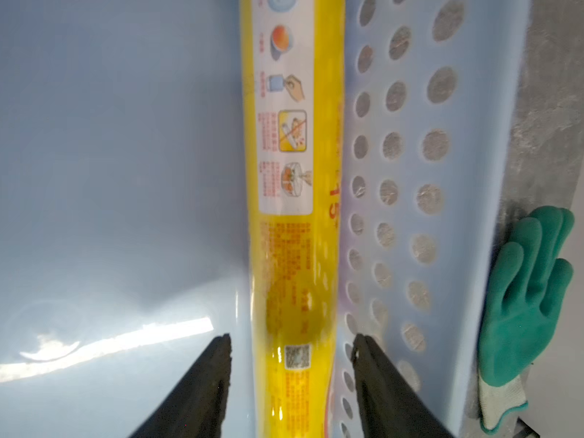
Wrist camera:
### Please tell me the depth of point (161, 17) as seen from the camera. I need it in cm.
8.9 cm

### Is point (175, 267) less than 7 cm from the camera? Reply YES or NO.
NO

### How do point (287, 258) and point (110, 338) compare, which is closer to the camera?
Point (287, 258)

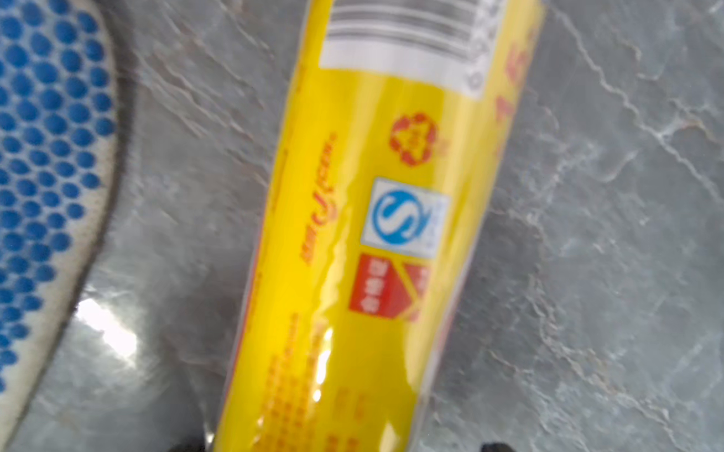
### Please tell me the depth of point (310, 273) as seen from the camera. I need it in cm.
6.1 cm

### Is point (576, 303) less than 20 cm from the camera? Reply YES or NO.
YES

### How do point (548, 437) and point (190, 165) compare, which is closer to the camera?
Point (190, 165)

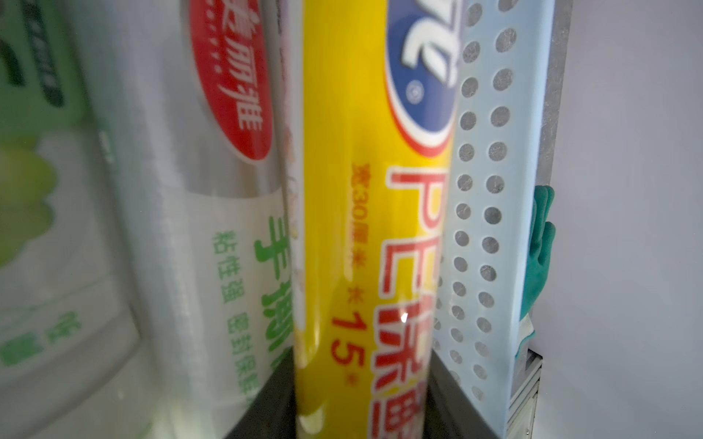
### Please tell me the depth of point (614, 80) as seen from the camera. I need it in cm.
34.2 cm

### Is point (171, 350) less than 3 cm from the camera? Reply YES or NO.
NO

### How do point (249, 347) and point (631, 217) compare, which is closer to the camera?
Point (249, 347)

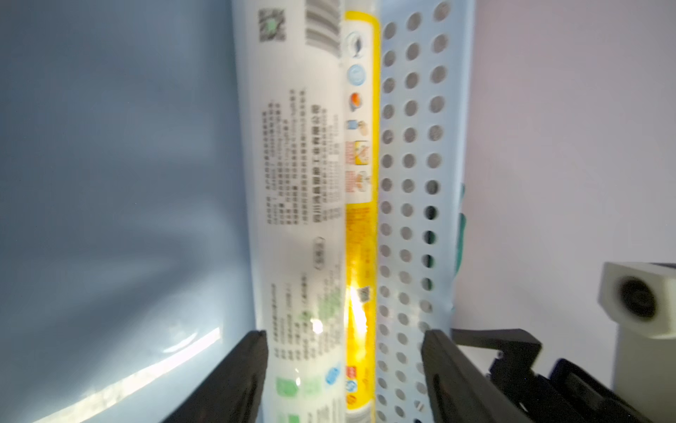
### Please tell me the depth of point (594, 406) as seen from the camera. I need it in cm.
12.7 cm

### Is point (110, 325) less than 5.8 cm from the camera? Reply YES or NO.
NO

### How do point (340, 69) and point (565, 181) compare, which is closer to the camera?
Point (340, 69)

